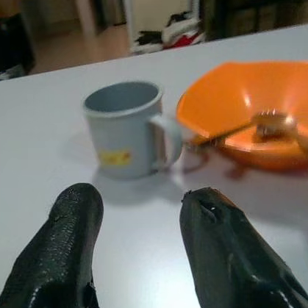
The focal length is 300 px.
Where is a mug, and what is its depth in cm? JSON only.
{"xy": [126, 126], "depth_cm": 27.6}
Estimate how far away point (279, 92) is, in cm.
33.7
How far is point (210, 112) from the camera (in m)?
0.330
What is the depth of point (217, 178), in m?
0.300
